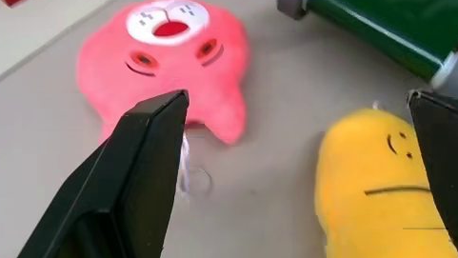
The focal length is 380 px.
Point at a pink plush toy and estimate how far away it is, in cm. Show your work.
Pixel: (163, 45)
Endpoints: (77, 66), (245, 71)
Apparent span = √((245 - 77)² + (71 - 66)²) = 168 px
Physical span ≈ 8.6 cm
Depth = focal length × physical span / apparent span = 380 × 8.6 / 168 = 19.5 cm
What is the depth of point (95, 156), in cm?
6.9
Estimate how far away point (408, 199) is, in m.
0.154
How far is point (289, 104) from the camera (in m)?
0.227
